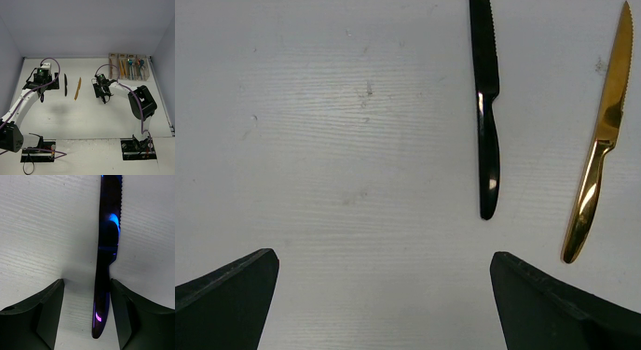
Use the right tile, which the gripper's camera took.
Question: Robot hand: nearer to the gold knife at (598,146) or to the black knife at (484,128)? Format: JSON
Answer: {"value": "black knife"}

